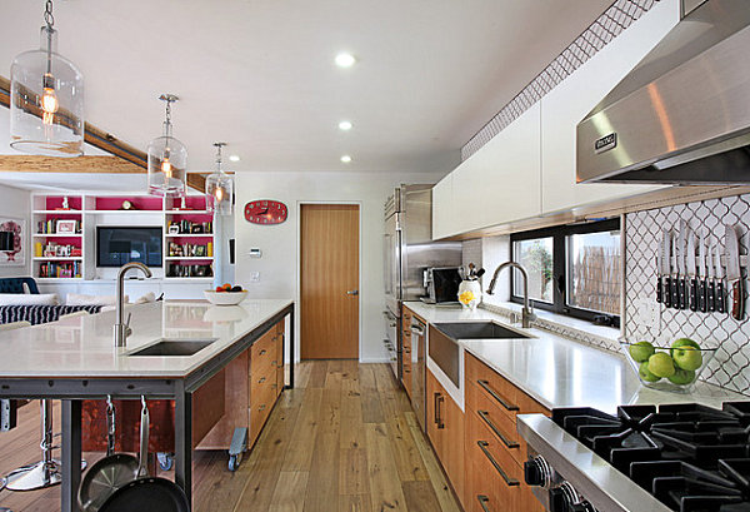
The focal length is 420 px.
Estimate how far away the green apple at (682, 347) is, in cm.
131.0
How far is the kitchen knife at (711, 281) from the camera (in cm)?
141.8
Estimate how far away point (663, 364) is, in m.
1.292
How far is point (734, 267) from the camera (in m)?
1.329
